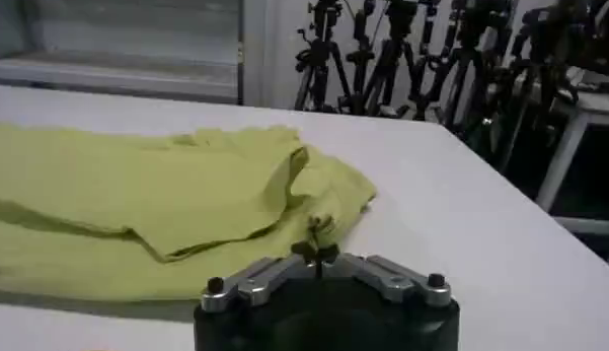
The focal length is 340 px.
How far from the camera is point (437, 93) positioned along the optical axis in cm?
139.2

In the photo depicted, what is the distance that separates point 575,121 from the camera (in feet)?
3.81

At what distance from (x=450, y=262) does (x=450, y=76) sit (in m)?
1.49

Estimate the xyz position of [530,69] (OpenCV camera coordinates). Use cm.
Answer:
(82.4, -38.5, 120.8)

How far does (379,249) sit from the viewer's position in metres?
0.29

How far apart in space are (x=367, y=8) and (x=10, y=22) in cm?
134.8

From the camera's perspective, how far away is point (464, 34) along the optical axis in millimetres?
1194

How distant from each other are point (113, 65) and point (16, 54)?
41.5 centimetres

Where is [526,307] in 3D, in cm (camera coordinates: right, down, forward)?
(16.3, 9.7, 24.3)

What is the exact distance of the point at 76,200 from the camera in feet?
0.99

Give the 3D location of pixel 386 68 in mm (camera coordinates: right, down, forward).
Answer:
(297, -385, 1210)

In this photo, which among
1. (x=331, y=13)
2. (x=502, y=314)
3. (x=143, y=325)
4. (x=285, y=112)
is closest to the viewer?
(x=143, y=325)

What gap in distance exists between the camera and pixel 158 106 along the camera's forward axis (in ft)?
2.04

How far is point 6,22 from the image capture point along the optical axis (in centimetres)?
126.9

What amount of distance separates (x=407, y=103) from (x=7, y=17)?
1613 mm

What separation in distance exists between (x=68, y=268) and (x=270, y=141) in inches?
11.03

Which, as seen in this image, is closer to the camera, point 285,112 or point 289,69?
point 285,112

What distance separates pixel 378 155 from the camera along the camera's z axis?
0.49 m

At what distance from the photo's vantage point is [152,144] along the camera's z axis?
0.45 meters

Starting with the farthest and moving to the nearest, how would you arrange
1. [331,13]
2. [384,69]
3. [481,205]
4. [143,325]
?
[384,69], [331,13], [481,205], [143,325]

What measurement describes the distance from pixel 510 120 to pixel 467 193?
106.0 cm

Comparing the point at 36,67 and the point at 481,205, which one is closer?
the point at 481,205

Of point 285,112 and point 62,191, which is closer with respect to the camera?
point 62,191
